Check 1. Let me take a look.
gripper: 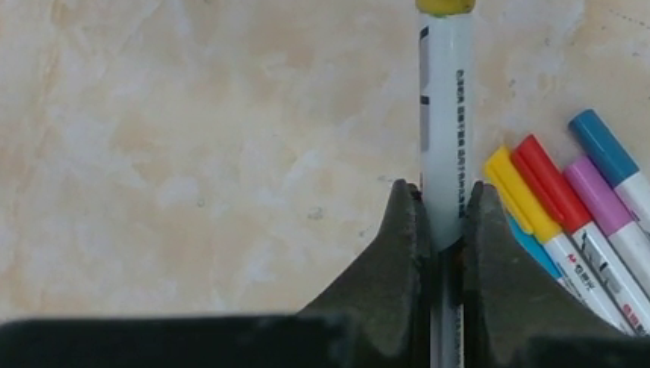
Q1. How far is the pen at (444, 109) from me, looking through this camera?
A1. About 11.9 centimeters.

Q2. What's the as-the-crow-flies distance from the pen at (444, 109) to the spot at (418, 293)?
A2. About 4.2 centimeters.

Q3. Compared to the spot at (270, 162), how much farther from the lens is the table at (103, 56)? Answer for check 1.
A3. About 5.0 centimeters.

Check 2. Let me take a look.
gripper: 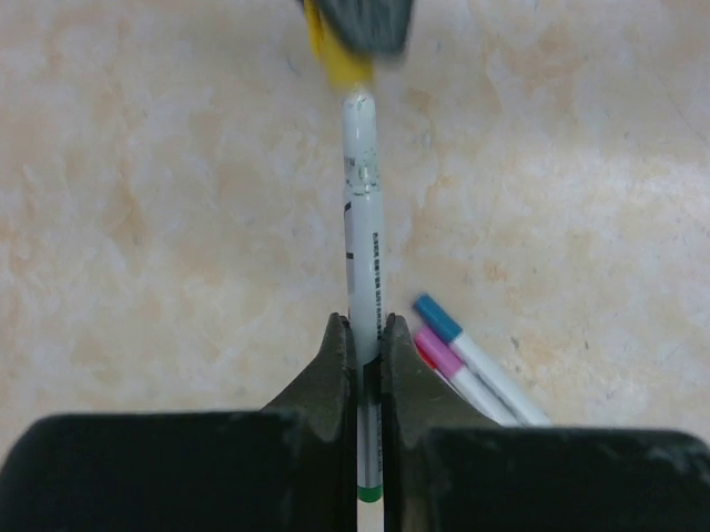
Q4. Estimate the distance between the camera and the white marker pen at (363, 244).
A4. About 12.0 centimeters.

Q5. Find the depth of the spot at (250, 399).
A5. About 29.5 centimeters.

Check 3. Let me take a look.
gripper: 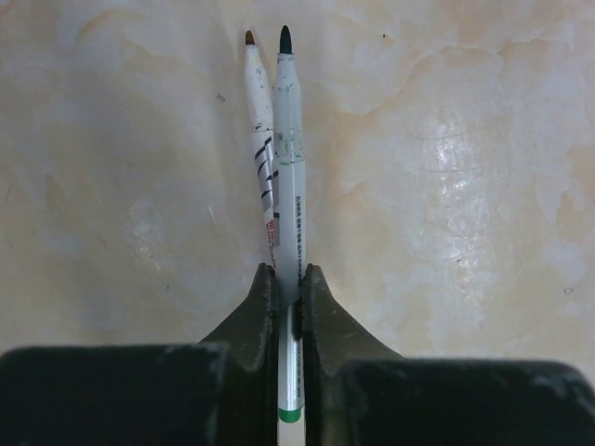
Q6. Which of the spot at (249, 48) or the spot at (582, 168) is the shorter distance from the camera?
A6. The spot at (249, 48).

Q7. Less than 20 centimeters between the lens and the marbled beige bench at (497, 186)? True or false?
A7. True.

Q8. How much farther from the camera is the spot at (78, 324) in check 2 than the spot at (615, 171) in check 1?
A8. 10.0 centimeters.

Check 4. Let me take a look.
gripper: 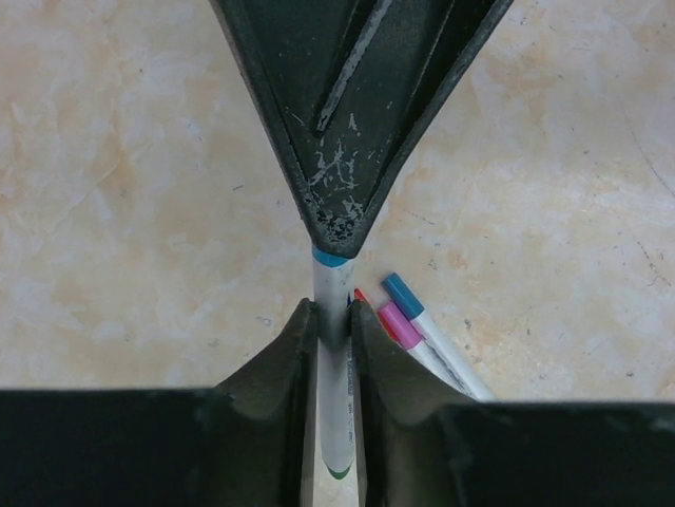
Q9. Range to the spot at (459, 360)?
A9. About 27.9 centimeters.

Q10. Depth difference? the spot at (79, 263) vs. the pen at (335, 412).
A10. About 16.3 centimeters.

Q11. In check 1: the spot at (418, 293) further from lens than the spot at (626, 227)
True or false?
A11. False.

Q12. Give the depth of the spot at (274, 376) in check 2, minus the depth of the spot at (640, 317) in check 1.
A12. 6.8 centimeters.

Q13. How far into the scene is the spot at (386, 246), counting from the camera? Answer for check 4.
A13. About 29.5 centimeters.

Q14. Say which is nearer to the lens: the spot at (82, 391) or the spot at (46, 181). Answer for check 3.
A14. The spot at (82, 391).

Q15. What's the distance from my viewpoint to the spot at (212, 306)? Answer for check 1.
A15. About 32.8 centimeters.

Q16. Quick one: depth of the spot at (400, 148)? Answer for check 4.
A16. About 11.3 centimeters.

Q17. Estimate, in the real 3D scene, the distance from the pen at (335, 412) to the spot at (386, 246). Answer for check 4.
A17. About 15.5 centimeters.

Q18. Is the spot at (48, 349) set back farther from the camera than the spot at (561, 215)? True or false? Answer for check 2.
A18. True.

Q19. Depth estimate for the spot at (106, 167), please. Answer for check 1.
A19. About 36.1 centimeters.

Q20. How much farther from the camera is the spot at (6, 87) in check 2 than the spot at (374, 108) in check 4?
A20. 25.1 centimeters.

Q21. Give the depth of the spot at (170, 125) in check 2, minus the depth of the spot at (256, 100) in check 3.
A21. 18.4 centimeters.

